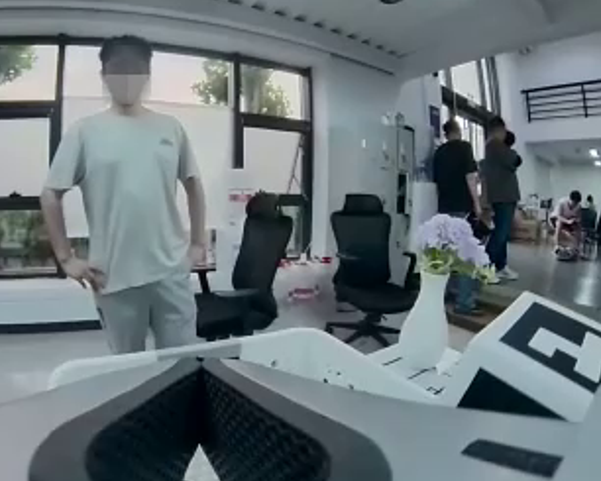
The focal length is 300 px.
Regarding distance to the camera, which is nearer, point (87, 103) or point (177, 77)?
point (87, 103)

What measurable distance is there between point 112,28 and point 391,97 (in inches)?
129.90

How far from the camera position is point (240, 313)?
1574 mm

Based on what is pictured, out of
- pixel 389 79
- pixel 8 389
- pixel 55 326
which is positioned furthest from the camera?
pixel 389 79

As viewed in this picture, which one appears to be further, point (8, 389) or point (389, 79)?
point (389, 79)

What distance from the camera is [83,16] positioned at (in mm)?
1527

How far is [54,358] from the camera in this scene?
1.497 metres

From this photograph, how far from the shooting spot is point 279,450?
7.9 centimetres

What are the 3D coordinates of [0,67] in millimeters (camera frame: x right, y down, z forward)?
(-2376, -1482, 1378)

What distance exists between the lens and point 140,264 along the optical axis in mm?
951

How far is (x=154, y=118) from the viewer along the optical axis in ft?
3.189

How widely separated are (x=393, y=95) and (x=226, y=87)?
2.220 m

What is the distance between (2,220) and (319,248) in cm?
314.3

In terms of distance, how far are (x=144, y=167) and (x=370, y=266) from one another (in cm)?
193.6

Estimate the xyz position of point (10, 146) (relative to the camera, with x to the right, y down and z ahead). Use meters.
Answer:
(-2.320, -0.779, 1.586)

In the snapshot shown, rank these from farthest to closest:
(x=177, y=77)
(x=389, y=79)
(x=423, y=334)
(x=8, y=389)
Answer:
(x=389, y=79), (x=177, y=77), (x=8, y=389), (x=423, y=334)

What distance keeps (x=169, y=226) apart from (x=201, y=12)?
2157 mm

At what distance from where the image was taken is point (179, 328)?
108.6cm

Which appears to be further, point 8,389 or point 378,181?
point 378,181

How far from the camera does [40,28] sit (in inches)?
55.78

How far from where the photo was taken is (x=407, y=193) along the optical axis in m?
3.293

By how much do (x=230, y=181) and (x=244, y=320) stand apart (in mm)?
1164

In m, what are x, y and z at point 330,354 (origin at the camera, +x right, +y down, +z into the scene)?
(0.033, 0.112, 0.298)
